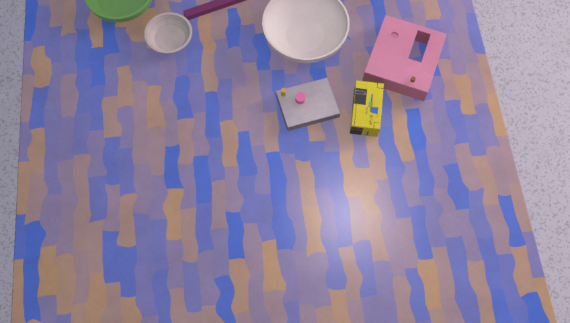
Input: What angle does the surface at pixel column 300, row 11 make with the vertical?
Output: 62°
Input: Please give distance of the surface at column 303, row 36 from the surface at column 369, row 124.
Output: 21.4 cm
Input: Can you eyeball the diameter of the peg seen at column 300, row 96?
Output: 1.8 cm
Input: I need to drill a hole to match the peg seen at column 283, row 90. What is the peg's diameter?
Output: 0.9 cm
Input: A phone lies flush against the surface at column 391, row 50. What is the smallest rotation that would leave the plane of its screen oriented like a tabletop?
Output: 0°
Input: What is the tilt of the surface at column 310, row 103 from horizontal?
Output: 0°
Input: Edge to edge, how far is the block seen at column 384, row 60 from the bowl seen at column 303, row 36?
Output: 4.9 cm
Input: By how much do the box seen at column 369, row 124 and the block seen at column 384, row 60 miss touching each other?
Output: 0.9 cm
